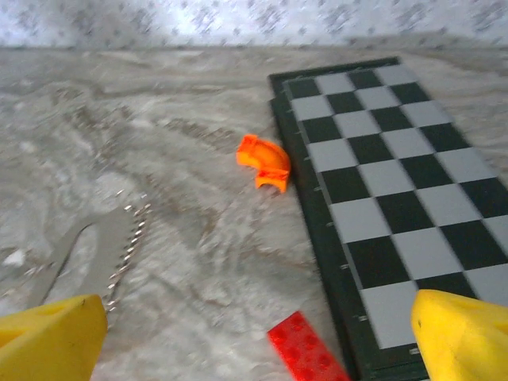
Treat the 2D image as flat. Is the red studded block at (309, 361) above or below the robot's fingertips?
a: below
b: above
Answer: a
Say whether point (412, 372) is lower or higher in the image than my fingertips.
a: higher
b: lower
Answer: b
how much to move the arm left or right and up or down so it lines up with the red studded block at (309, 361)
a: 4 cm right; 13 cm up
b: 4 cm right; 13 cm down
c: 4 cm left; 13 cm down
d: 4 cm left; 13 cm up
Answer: b
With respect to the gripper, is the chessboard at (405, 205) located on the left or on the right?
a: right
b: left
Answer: a
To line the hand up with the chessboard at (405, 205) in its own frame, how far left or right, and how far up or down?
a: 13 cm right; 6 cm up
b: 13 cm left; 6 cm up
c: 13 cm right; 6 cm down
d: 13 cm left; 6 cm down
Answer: c
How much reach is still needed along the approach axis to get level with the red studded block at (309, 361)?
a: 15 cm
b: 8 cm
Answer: b
